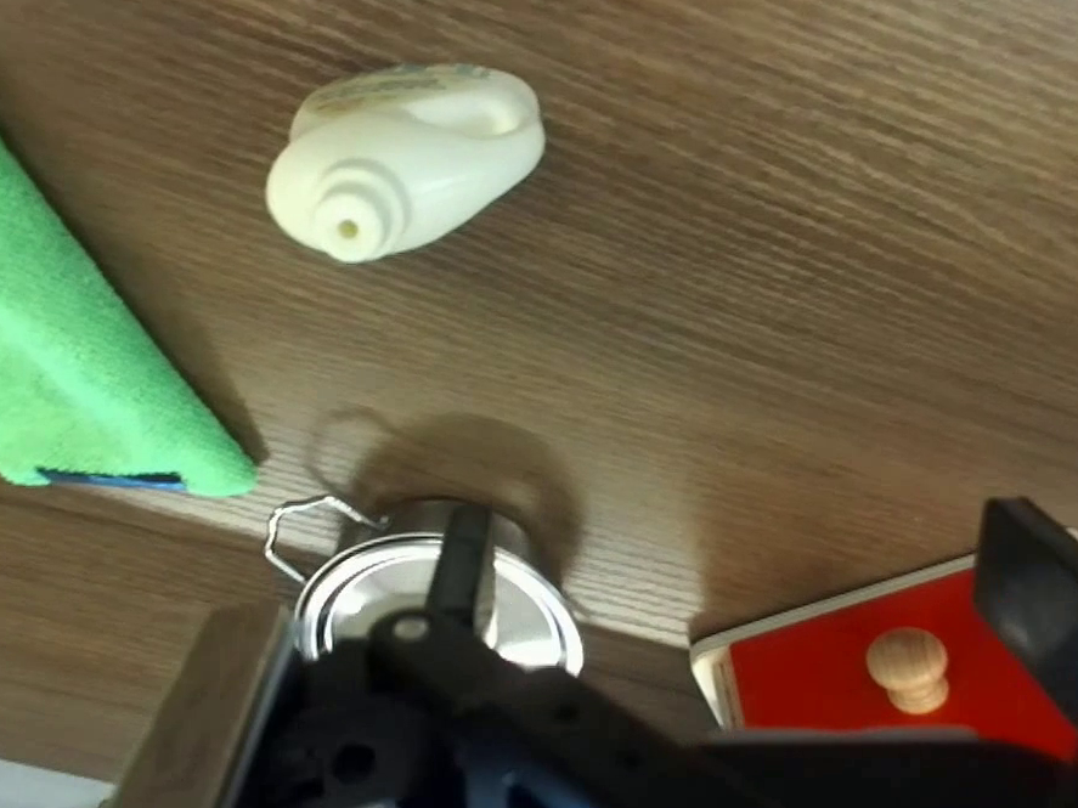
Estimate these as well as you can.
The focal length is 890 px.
What distance is there between the metal pot @ <371, 581> and the round wooden knob @ <906, 657>?
(1) 33.4 centimeters (2) 17.5 centimeters
Answer: (2)
Looking at the picture, what's the actual width of the round wooden knob?
(1) 1.1 centimeters (2) 2.3 centimeters
Answer: (2)
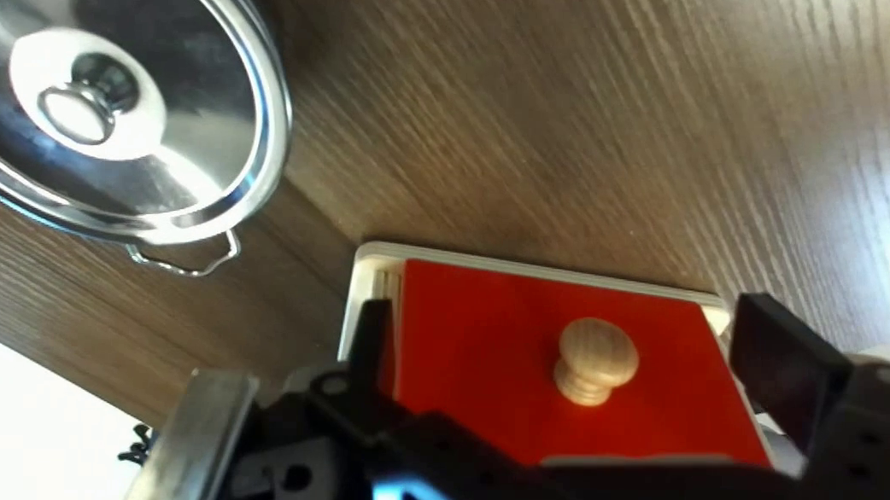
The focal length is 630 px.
What distance is there between the round wooden knob @ <599, 356> and the metal pot @ <102, 95>?
(1) 14.9 centimeters (2) 25.5 centimeters
Answer: (1)
